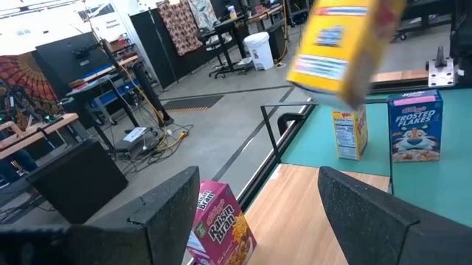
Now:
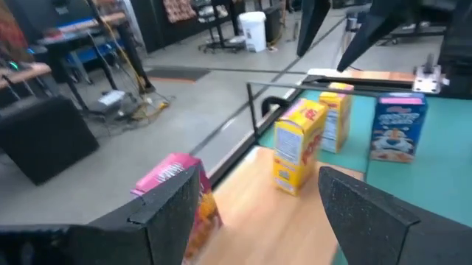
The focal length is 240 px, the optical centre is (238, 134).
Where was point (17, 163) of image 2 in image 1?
[56, 207]
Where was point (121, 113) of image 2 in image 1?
[144, 148]
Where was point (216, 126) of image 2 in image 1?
[236, 148]
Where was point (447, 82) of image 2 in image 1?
[462, 73]
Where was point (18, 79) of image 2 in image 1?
[51, 129]
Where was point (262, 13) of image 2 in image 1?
[265, 33]
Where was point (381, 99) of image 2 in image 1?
[394, 102]
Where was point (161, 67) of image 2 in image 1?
[177, 98]
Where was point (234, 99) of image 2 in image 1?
[249, 119]
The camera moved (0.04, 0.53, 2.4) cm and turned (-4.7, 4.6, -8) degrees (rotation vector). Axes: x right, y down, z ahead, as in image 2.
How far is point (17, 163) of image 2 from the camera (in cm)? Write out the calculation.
Same point in image 1: (56, 207)
Lens distortion: small
Without the rotation = (56, 207) rotated by (4.7, -4.6, 8) degrees = (20, 162)
Shift in x = 20 - 17 = 3 px, too small to triangulate
Depth by eye ≈ 188.4 cm
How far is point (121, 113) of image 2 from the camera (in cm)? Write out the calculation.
Same point in image 1: (144, 148)
Lens distortion: small
Without the rotation = (144, 148) rotated by (4.7, -4.6, 8) degrees = (121, 113)
Shift in x = 121 - 121 = 0 px, too small to triangulate
Depth by eye ≈ 291.1 cm
